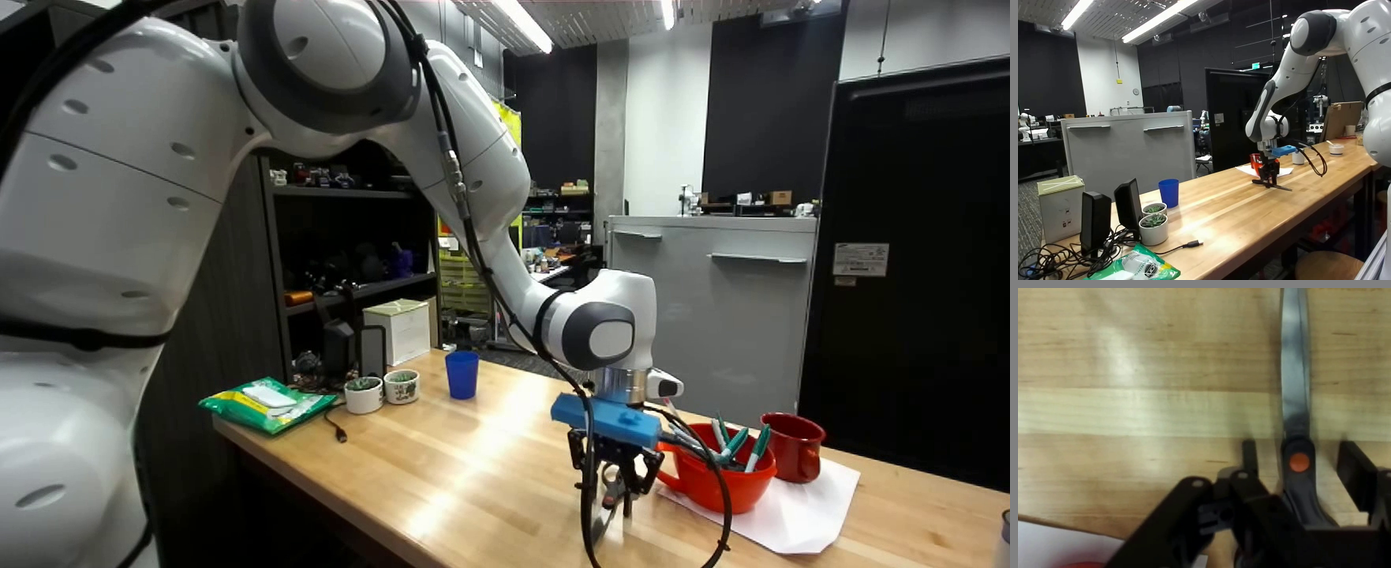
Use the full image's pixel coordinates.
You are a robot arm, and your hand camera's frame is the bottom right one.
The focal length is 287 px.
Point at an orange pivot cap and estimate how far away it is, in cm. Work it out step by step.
Pixel: (1299, 462)
Edges: (1289, 465), (1309, 459)
Apparent size = √((1309 - 1289)² + (465 - 459)²) = 21 px
True size ≈ 1.1 cm
Depth = focal length × true size / apparent size = 287 × 1.1 / 21 = 15.0 cm
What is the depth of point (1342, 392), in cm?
15.9
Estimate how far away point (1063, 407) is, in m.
0.163
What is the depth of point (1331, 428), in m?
0.164
